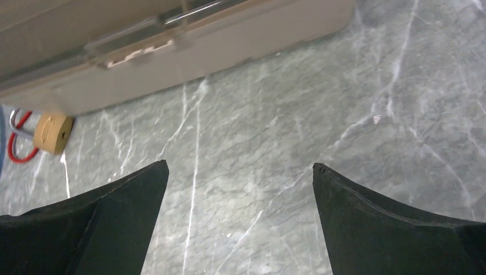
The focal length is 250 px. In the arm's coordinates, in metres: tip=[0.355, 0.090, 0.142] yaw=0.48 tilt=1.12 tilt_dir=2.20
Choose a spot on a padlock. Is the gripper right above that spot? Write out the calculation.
Padlock: pixel (49, 137)
Going straight down, the gripper lands at: (277, 179)
Offset right in the picture ≈ -0.318 m
Offset up in the picture ≈ 0.060 m
Picture right, in the arm's axes = (cos(yaw), sin(yaw)) = (cos(0.48), sin(0.48)) = (0.887, 0.462)
Picture up, in the arm's axes = (-sin(yaw), cos(yaw)) = (-0.462, 0.887)
Move = offset right × picture right + offset up × picture up = -0.318 × (0.887, 0.462) + 0.060 × (-0.462, 0.887) = (-0.310, -0.094) m
New position = tip + move = (0.355, 0.090) + (-0.310, -0.094) = (0.045, -0.004) m
Distance to move = √((-0.310)² + (-0.094)²) = 0.324 m
Lined up (within 0.02 m)? 0.324 ≥ 0.02, so no
